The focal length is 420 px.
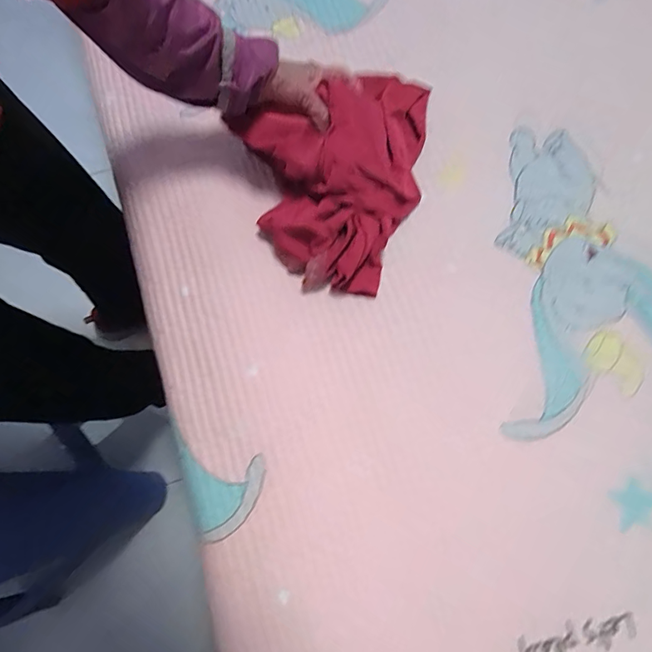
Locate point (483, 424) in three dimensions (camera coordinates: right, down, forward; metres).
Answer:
(0.162, 0.102, 0.435)

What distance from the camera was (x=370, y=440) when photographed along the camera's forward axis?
1.452 feet

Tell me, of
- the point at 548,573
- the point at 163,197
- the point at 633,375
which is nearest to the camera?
the point at 548,573

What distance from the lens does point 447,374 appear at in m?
0.45

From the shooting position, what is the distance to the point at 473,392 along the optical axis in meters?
0.44

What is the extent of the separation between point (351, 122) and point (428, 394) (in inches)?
12.09

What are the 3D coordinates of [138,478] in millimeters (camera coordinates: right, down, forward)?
(-364, 297, 822)

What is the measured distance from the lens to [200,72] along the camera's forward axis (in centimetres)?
39.9

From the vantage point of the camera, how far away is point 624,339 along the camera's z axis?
1.500 ft

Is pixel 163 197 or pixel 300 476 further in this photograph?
pixel 163 197

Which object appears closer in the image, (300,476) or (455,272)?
(300,476)

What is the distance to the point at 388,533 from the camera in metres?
0.42

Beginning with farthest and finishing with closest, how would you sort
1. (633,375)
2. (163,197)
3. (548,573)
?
(163,197), (633,375), (548,573)

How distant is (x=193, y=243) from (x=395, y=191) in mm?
238

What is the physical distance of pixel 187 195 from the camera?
50.2 cm

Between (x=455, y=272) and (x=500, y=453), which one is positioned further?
(x=455, y=272)

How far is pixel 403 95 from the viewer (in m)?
0.50

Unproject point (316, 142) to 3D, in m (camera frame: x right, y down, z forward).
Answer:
(-0.010, -0.200, 0.461)

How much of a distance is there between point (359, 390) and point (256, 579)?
0.682 ft

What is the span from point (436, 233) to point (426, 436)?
23.1cm

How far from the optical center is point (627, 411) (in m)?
0.43

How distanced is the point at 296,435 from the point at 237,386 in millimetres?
80

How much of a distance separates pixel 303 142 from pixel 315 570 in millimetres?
435
